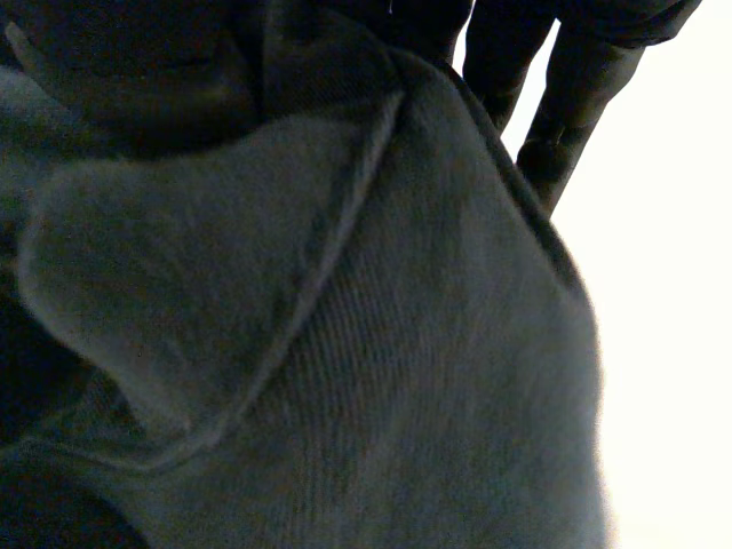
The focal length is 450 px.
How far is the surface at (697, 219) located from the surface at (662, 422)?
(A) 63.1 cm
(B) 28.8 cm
B

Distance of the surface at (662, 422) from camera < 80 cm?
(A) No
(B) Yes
B

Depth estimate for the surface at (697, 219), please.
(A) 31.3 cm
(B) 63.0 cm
B

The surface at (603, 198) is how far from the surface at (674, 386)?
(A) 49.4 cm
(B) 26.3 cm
B

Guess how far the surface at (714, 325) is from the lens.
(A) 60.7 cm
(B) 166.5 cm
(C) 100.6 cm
A

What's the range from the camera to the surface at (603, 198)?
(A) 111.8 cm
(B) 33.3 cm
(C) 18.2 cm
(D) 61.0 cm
D

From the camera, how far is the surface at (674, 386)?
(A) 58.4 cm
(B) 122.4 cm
A

